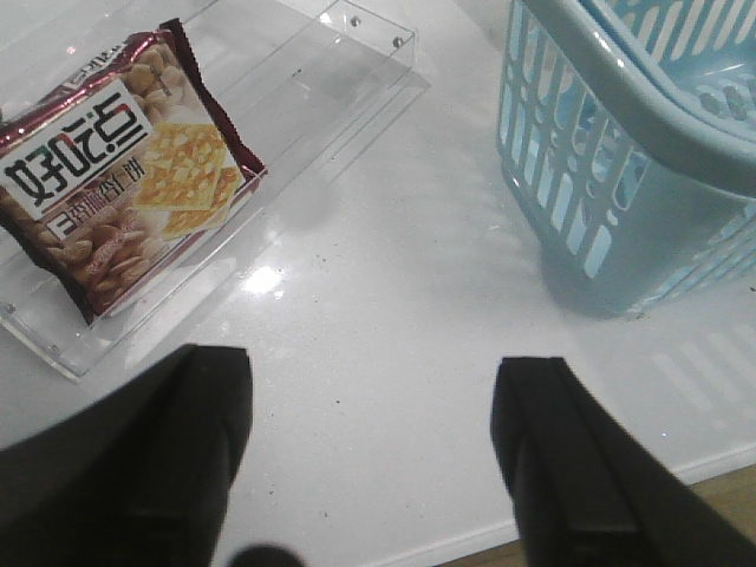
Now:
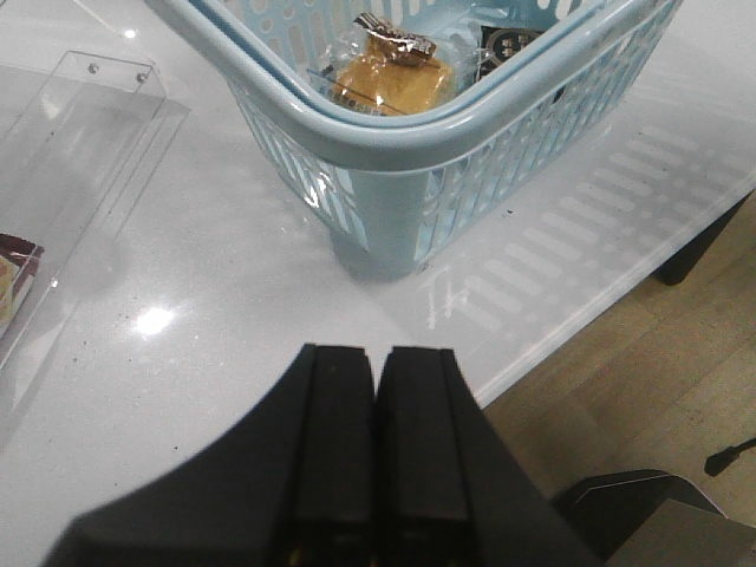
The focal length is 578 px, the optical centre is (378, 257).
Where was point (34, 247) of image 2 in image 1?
[263, 169]
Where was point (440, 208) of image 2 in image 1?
[710, 257]
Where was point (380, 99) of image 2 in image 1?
hidden
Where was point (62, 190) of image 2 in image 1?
[295, 125]
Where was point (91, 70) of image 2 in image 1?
[353, 23]
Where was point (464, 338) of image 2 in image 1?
[666, 406]
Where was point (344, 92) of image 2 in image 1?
hidden
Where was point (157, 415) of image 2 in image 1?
[327, 363]
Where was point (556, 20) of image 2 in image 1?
out of view
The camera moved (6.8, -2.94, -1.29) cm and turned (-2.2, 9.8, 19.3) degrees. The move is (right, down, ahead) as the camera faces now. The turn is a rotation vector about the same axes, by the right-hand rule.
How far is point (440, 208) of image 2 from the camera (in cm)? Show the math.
Match in image 1: (710, 257)
Lens distortion: small
With the camera's turn undone = (710, 257) rotated by (2.2, -9.8, -19.3) degrees = (571, 150)
Shift in x = 571 - 440 = 131 px
Pixels from centre = 571 - 378 = 193 px
Depth = (focal length * move right - pixels from centre * move ahead) / shift = (578 * 6.8 - 193 * (-1.29)) / 131 = (3930.4 - (-248.97)) / 131 = 4179.37 / 131 = 31.9 cm
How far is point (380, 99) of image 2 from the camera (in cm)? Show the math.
Match in image 1: hidden, so can't triangulate
Depth ≈ 40.9 cm
